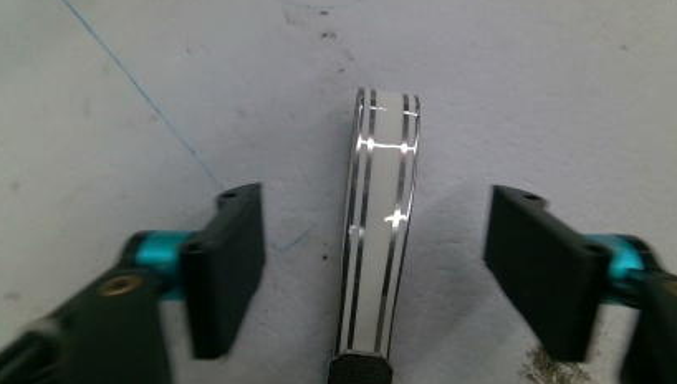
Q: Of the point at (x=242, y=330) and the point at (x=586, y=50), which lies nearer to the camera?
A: The point at (x=242, y=330).
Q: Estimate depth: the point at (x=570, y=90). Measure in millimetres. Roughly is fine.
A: Approximately 127 millimetres.
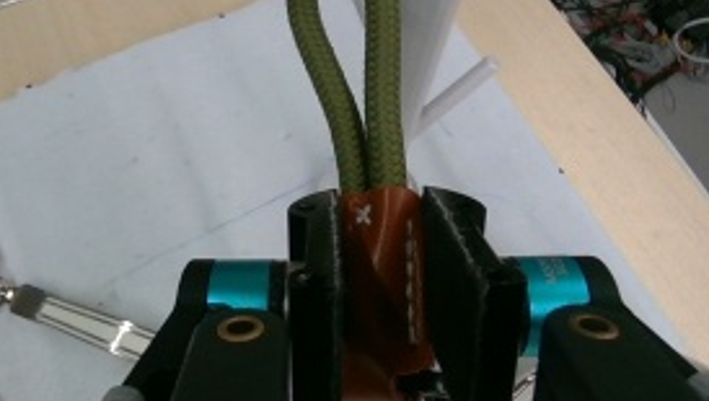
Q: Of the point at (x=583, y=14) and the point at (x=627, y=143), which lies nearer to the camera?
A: The point at (x=627, y=143).
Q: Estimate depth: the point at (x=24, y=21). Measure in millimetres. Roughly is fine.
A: Approximately 373 millimetres.
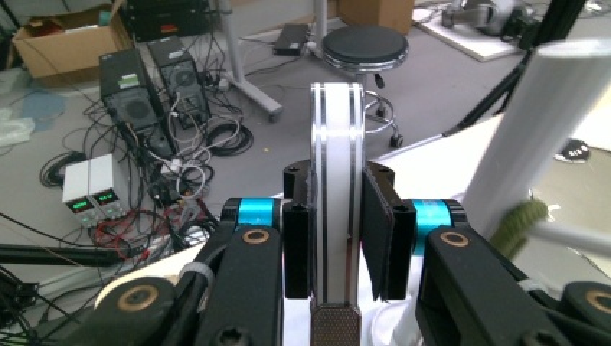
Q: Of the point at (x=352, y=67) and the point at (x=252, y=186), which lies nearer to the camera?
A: The point at (x=352, y=67).
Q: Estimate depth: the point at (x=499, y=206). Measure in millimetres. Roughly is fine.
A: Approximately 121 millimetres.
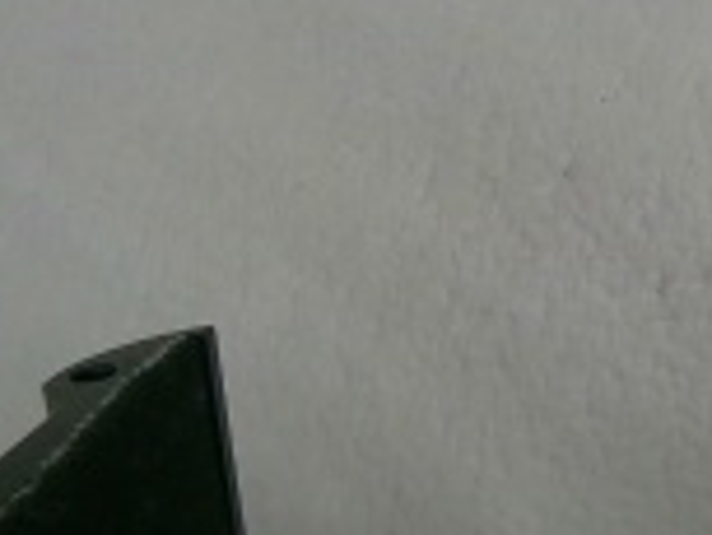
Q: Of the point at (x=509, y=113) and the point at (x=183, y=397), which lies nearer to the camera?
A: The point at (x=183, y=397).
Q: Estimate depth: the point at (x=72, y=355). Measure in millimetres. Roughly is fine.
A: Approximately 134 millimetres.
